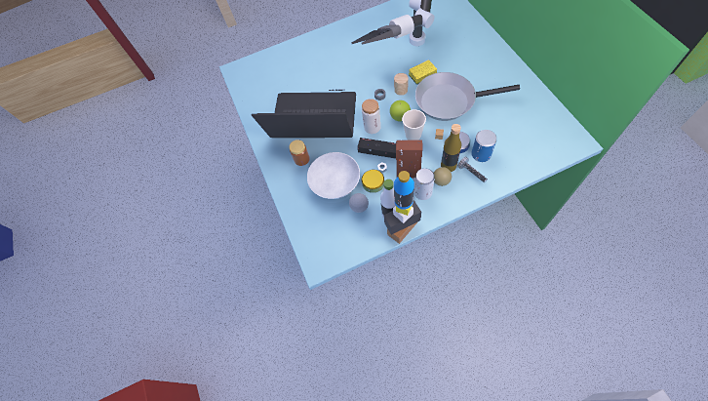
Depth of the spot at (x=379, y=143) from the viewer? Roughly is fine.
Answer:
about 1.5 m
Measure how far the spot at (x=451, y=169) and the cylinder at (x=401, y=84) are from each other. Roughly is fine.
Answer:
about 0.4 m
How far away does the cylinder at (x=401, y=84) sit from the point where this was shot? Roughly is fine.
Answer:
about 1.6 m
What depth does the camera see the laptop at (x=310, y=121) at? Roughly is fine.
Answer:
about 1.5 m
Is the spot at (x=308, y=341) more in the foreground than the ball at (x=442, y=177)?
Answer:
nope
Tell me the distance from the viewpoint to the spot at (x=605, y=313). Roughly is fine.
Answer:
about 1.9 m
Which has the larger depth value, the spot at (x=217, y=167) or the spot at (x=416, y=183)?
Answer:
the spot at (x=217, y=167)
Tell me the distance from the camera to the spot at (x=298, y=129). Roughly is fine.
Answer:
about 1.6 m
